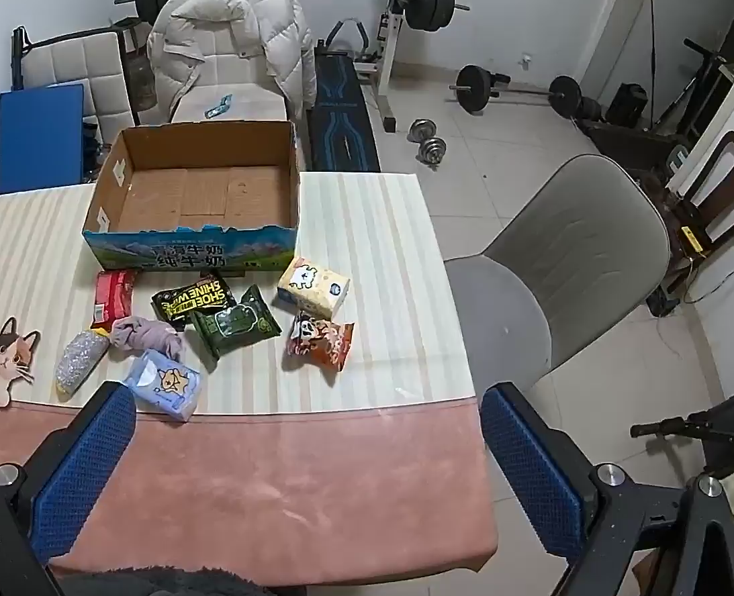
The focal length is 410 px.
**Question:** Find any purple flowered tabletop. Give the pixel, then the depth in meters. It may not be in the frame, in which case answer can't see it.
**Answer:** can't see it

**Question:** Quick sanity check: the spot at pixel 641,152 more than 6 m out from the camera? Answer yes or no.
**Answer:** no

**Question:** Where in the image can you see the blue tissue pack? It may not be in the frame, in which case answer can't see it.
**Answer:** 165,385

